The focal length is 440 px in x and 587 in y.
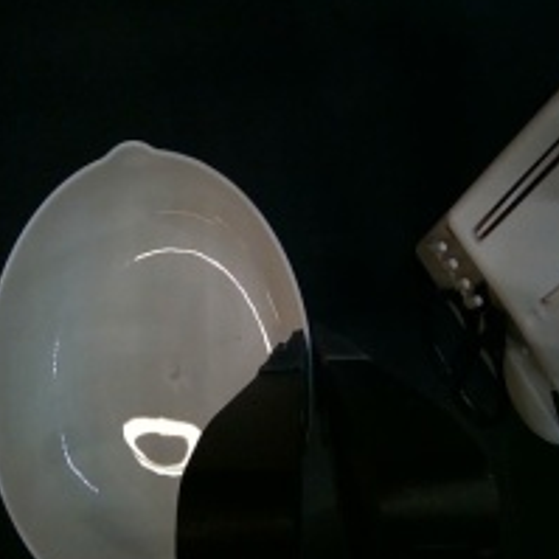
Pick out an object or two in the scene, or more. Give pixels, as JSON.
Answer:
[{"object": "pan", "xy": [136, 389]}]

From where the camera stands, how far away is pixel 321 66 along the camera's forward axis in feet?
0.906

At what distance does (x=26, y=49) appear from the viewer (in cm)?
29.6

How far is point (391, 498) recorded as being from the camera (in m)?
0.070

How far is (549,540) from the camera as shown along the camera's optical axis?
23.5cm

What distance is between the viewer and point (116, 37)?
29.3 cm

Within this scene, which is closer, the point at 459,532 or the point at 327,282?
the point at 459,532

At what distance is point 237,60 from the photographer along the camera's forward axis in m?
0.283

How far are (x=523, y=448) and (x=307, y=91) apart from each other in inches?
7.94

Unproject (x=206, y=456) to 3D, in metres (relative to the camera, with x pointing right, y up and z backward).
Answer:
(-0.013, -0.024, -0.078)

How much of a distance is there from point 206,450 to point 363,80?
0.233m

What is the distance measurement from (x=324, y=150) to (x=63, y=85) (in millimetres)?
173

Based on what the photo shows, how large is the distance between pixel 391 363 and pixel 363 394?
0.156 meters

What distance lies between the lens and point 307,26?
0.281 meters

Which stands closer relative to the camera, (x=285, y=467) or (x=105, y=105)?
(x=285, y=467)

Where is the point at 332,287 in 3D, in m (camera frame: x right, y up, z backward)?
(0.031, -0.004, -0.253)

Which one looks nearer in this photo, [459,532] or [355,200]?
[459,532]

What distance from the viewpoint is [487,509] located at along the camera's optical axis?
0.228 feet
